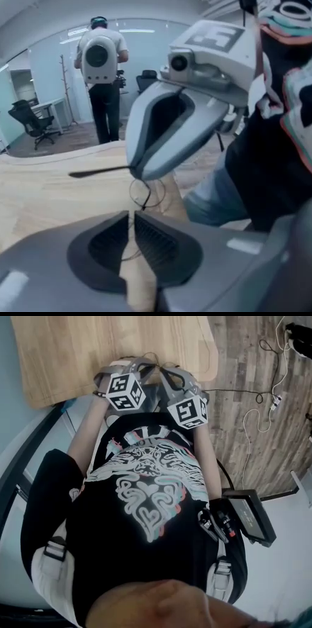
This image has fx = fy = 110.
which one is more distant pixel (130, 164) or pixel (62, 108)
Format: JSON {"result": "pixel (62, 108)"}
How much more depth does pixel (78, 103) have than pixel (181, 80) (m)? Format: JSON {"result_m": 1.94}
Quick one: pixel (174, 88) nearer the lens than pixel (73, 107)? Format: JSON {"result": true}
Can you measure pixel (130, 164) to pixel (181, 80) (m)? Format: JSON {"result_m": 0.12}
